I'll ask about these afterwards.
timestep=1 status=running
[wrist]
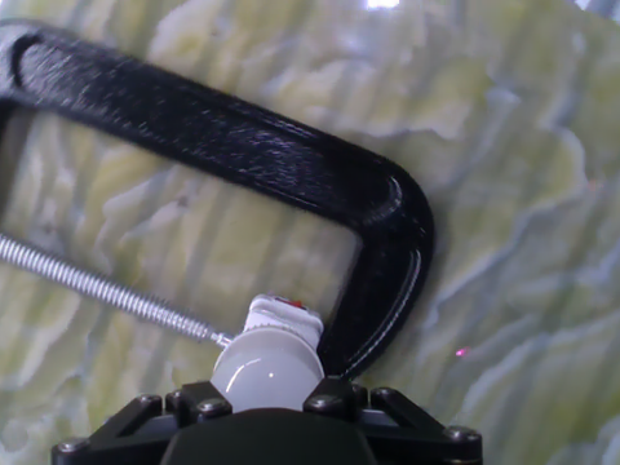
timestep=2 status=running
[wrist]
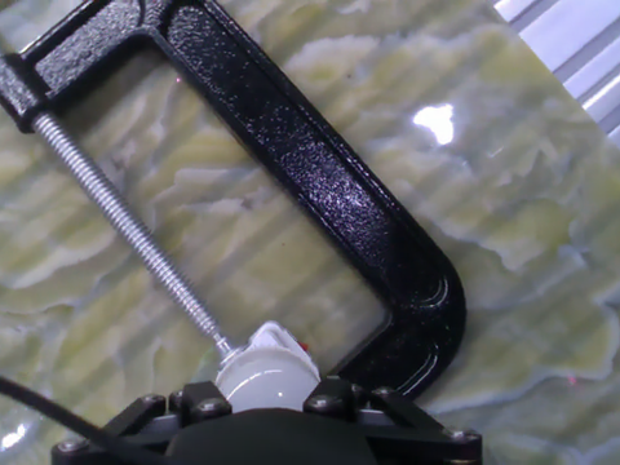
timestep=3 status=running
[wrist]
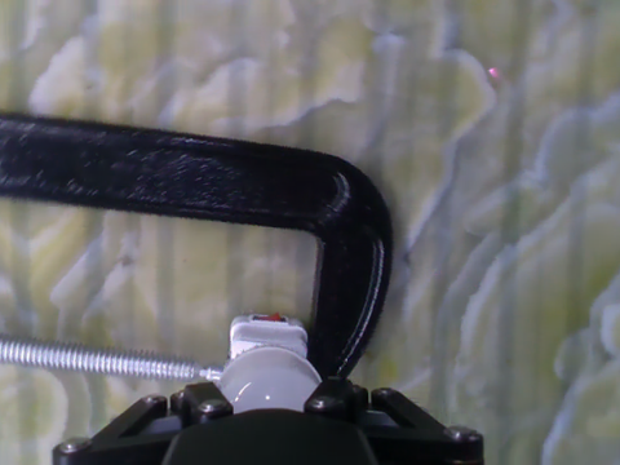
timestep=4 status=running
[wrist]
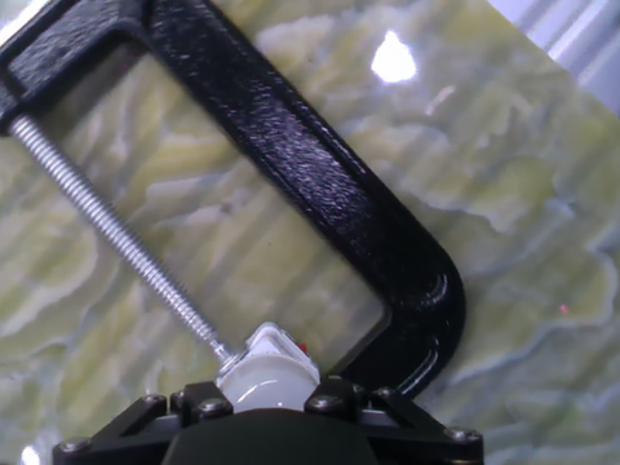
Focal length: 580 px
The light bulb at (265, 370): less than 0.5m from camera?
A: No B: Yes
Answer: B
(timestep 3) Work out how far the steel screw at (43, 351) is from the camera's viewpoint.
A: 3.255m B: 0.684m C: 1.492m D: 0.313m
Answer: D
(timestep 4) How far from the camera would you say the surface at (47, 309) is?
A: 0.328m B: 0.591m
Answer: A
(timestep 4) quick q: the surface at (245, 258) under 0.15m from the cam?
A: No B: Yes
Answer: A
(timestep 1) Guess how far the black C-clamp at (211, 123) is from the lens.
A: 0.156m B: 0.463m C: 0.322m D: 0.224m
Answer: C
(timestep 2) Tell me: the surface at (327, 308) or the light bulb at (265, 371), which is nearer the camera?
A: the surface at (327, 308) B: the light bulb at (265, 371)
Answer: B
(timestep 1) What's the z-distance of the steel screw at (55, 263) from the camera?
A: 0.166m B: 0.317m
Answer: B
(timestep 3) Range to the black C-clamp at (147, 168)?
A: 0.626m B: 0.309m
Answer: B
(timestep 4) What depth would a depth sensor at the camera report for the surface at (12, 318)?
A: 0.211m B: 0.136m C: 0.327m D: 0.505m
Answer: C
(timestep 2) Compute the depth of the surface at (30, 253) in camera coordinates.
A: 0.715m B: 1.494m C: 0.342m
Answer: C
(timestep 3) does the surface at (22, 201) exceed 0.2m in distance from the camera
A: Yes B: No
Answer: A
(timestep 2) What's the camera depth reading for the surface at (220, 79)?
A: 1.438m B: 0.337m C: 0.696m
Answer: B
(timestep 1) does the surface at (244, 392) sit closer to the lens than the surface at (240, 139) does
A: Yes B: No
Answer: A
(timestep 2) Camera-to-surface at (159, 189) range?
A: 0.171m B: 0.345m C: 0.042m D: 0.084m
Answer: B
